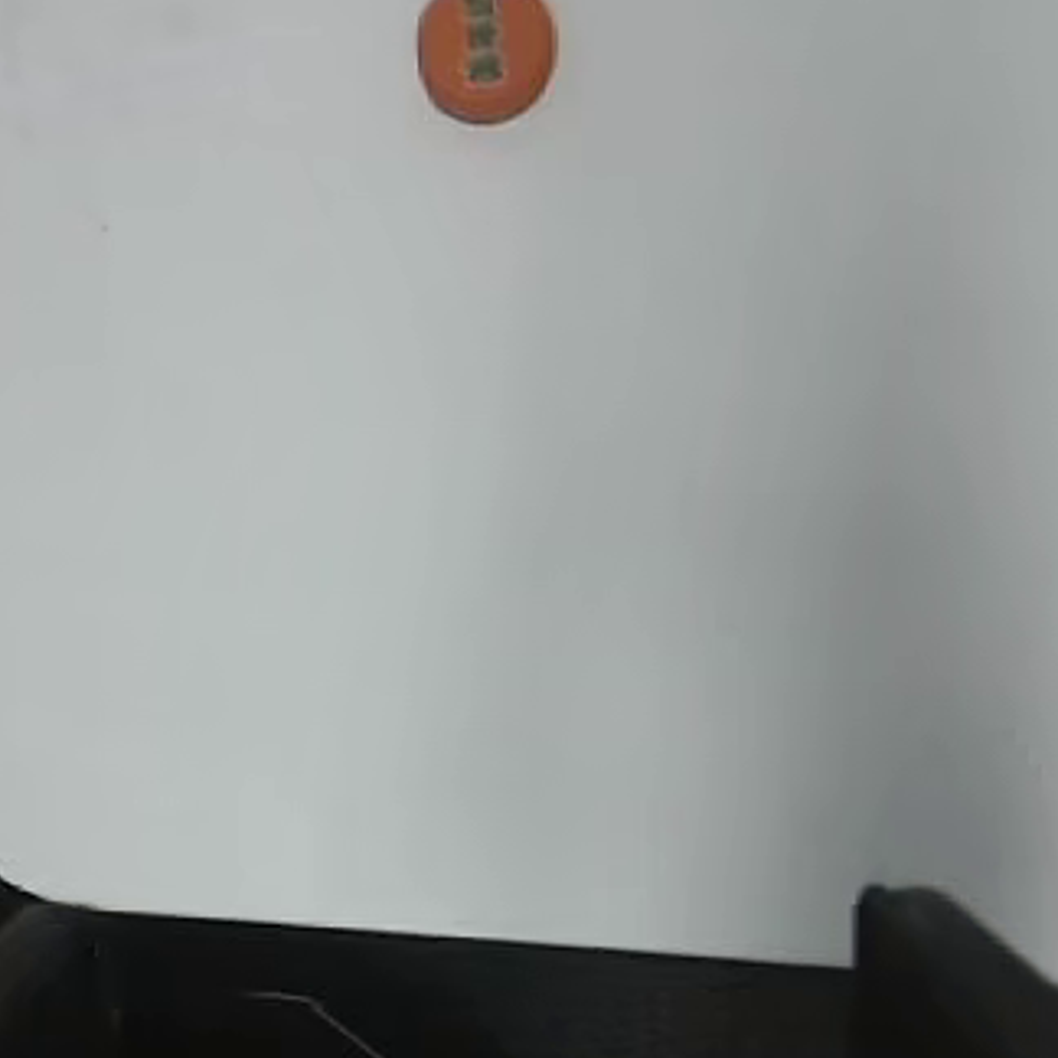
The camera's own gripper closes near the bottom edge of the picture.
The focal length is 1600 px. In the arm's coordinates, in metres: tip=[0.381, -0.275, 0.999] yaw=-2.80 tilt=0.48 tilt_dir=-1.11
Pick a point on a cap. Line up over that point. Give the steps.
Cap: pixel (481, 40)
Spot straight below the gripper: (526, 861)
Gap right in the picture ~ -0.008 m
Gap up in the picture ~ 0.172 m
Picture right, in the arm's axes = (cos(yaw), sin(yaw)) = (cos(-2.80), sin(-2.80)) = (-0.942, -0.335)
Picture up, in the arm's axes = (-sin(yaw), cos(yaw)) = (0.335, -0.942)
Move = gap right * picture right + gap up * picture up = -0.008 * (-0.942, -0.335) + 0.172 * (0.335, -0.942) = (0.065, -0.159) m
Goal = tip + move = (0.381, -0.275) + (0.065, -0.159) = (0.446, -0.434) m
Length of the move = sqrt(0.065**2 + (-0.159)**2) = 0.172 m
Lined up before the move (within 0.02 m)? 0.172 >= 0.02, so no
